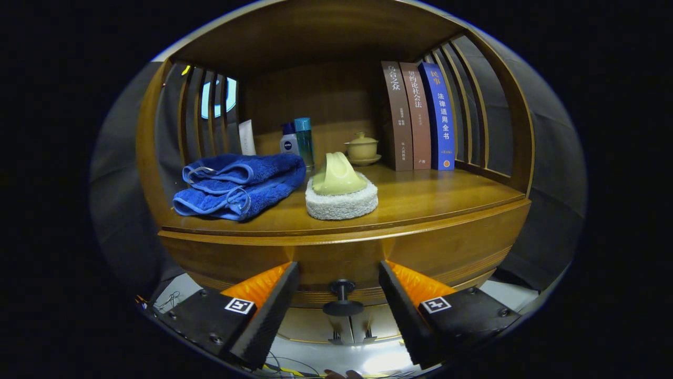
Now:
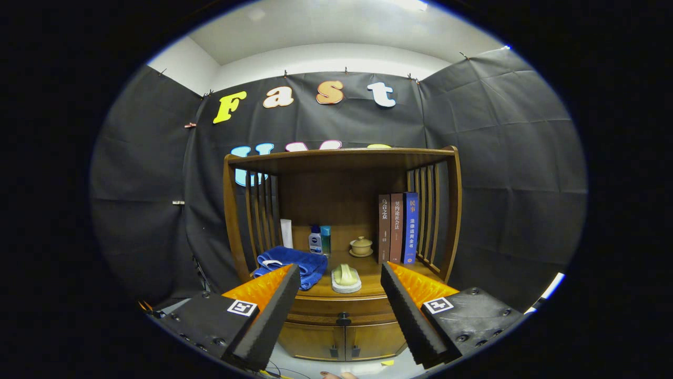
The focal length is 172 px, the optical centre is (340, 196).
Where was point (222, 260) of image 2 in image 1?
hidden
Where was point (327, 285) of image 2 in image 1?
[299, 206]
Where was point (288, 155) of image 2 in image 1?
moved
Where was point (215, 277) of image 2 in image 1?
hidden
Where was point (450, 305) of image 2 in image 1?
on the gripper
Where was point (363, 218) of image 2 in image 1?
[360, 113]
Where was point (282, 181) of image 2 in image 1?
[244, 84]
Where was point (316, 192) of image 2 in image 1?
[289, 87]
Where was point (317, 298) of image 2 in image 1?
[268, 233]
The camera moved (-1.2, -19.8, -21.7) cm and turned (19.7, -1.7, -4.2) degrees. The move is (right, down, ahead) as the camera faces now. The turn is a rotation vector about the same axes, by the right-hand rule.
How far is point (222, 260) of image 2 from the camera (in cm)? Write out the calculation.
Match in image 1: hidden, so can't triangulate
Estimated depth ≈ 101.7 cm
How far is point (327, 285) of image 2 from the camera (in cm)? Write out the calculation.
Match in image 1: (299, 206)
Lens distortion: too large to triangulate
Estimated depth ≈ 40.7 cm
